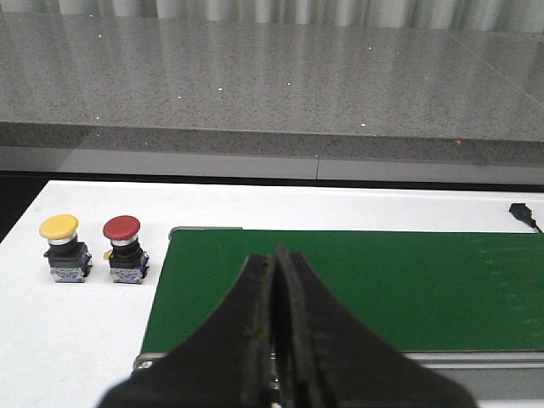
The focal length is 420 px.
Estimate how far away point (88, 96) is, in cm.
68.5
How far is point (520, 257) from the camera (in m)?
0.44
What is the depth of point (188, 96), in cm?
69.7
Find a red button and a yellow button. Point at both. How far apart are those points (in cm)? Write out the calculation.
Red button: pixel (121, 227), depth: about 45.2 cm
Yellow button: pixel (59, 227), depth: about 44.7 cm
Difference in the image plane: about 6.4 cm
Depth difference = 45.2 - 44.7 = 0.5 cm
Total distance = sqrt(difference in the image plane^2 + depth difference^2) = sqrt(6.4^2 + 0.5^2) = 6.4 cm
